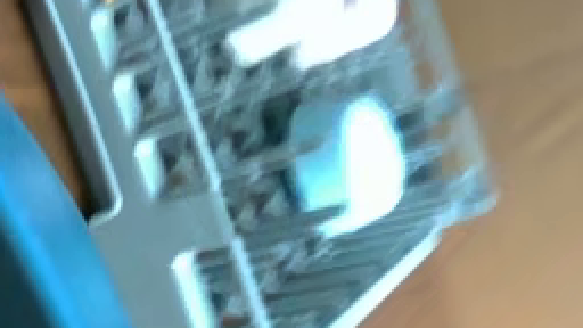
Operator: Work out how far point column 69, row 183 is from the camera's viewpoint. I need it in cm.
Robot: 45.2
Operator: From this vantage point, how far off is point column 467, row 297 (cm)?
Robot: 97.0
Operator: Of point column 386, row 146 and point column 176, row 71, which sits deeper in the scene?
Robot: point column 386, row 146
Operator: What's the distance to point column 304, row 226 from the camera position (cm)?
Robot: 60.2
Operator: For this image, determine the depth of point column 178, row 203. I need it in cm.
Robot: 42.5
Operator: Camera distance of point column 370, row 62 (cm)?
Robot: 84.4
